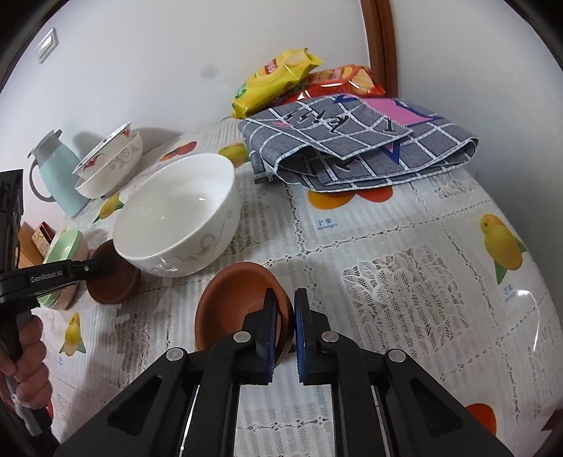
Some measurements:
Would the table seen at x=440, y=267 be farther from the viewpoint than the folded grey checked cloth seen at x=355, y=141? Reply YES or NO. NO
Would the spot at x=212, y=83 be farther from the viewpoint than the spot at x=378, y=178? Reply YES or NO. YES
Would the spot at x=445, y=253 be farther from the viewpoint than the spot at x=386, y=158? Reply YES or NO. NO
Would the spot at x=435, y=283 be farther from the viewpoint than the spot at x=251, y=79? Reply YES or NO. NO
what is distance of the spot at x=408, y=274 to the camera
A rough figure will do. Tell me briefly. Somewhere near 136 mm.
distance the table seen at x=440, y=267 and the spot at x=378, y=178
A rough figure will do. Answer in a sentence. It comes to 100 mm.
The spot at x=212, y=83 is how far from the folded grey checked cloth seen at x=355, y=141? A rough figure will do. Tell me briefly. About 390 mm.
